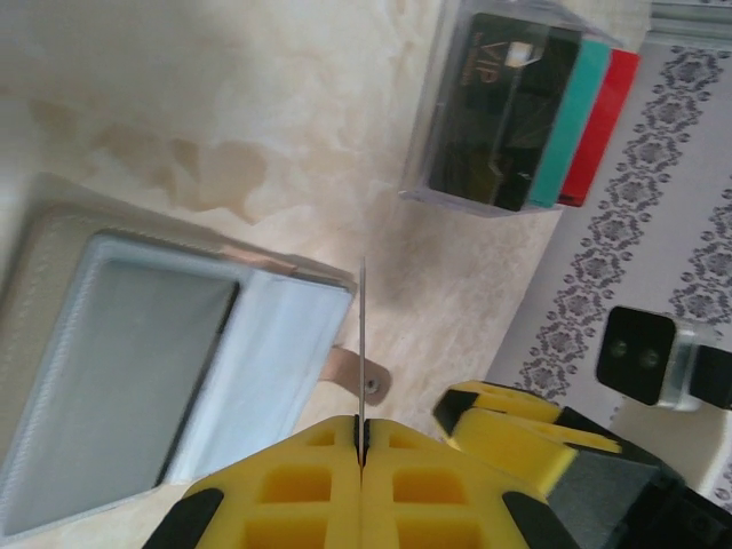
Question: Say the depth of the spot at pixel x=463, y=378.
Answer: Depth: 55.6 centimetres.

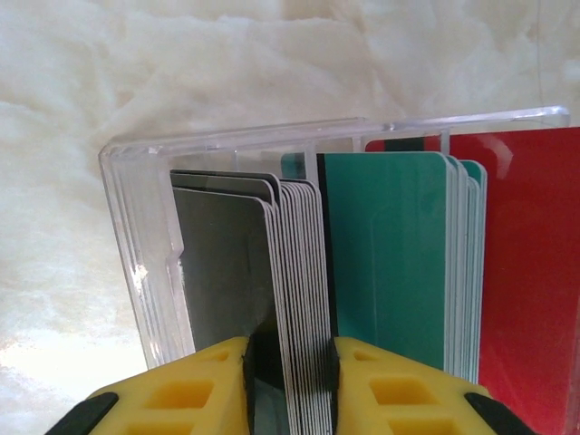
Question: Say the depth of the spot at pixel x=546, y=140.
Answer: Depth: 8.7 centimetres.

